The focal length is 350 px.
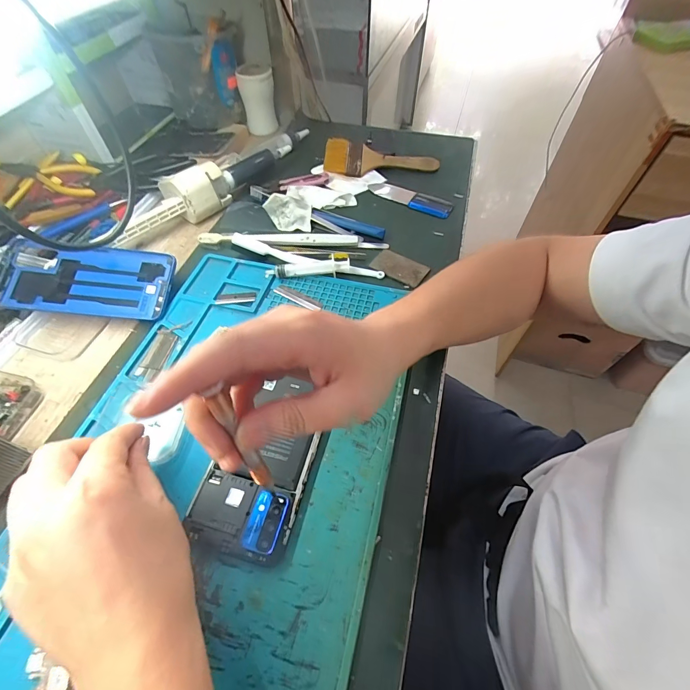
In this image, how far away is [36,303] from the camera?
0.341m

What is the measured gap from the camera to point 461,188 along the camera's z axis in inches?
18.56

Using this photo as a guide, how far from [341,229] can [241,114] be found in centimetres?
32.7

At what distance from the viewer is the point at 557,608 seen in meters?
0.261

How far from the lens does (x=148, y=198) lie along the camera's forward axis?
1.526ft

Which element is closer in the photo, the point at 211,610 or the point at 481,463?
the point at 211,610

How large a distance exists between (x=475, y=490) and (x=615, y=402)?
1.000m

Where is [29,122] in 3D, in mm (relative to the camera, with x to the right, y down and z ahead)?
(-425, -299, 474)

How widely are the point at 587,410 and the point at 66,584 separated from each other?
4.491ft

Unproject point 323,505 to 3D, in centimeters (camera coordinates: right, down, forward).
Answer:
(-1.5, 11.6, 25.5)

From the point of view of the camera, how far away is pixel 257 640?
0.212 meters

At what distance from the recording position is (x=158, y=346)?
0.334m

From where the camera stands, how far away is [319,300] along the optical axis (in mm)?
369

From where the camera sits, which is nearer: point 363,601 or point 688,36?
point 363,601

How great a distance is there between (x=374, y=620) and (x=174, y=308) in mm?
315

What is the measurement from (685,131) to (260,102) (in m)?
0.643

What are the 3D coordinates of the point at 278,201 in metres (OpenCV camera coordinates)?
(-0.081, -0.175, 0.429)

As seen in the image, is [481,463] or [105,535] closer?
[105,535]

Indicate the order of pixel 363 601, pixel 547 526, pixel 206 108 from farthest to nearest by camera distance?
1. pixel 206 108
2. pixel 547 526
3. pixel 363 601

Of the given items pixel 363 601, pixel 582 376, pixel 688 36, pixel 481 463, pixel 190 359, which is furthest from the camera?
pixel 582 376

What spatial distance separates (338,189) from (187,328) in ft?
0.911

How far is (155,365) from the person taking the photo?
32.4 cm

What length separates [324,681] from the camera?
0.659ft
